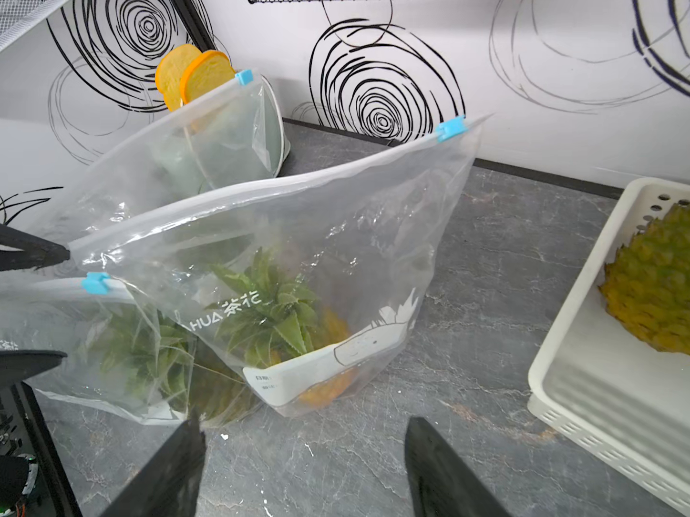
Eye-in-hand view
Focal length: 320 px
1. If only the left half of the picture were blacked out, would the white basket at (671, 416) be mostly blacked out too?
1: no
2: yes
1
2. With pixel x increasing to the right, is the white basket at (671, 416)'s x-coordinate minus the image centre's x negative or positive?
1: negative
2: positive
2
